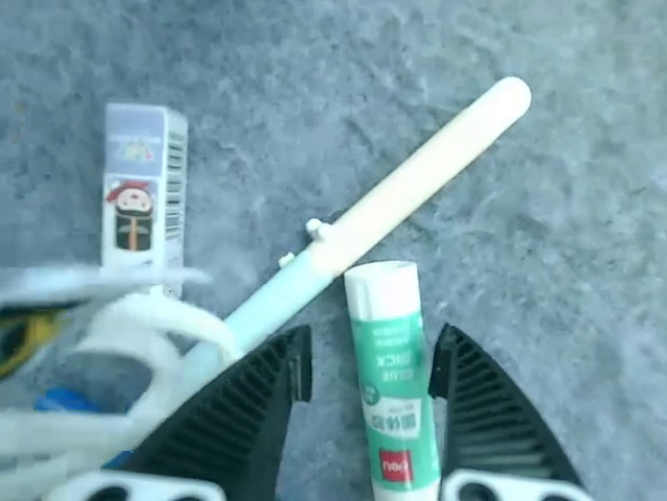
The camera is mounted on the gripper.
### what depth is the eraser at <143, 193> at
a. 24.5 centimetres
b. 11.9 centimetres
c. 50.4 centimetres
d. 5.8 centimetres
b

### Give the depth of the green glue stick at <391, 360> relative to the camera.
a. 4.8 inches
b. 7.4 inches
a

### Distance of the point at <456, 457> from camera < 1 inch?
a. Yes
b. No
b

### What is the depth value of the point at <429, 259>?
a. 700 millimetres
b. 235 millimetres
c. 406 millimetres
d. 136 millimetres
d

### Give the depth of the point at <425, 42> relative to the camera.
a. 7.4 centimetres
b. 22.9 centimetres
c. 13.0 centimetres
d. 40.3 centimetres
c

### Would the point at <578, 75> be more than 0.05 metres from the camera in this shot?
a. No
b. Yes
b

